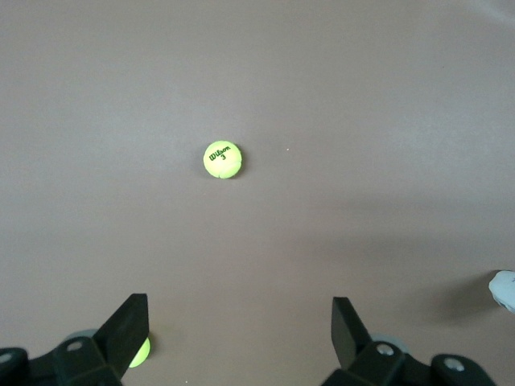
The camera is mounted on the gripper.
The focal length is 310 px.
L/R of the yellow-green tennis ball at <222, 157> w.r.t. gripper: left
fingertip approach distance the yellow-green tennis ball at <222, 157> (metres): 0.392
